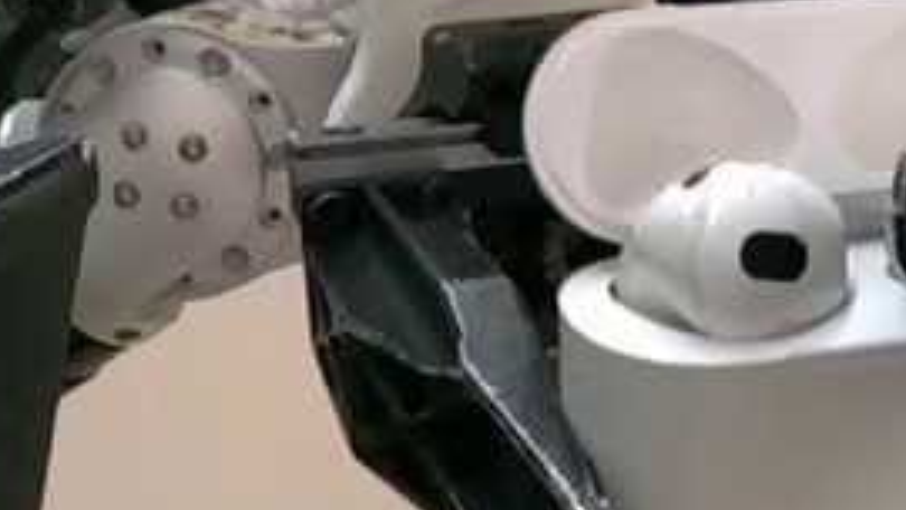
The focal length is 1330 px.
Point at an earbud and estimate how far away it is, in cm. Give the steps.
Location: (739, 249)
Opposite edges: (622, 251), (843, 251)
Size in pixels = 843 - 622 = 221 px
Actual size ≈ 1.9 cm
Distance = focal length · actual size / size in pixels = 1330 · 1.9 / 221 = 11.4 cm
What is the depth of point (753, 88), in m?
0.129
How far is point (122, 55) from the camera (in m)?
0.249
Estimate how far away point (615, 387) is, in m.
0.113
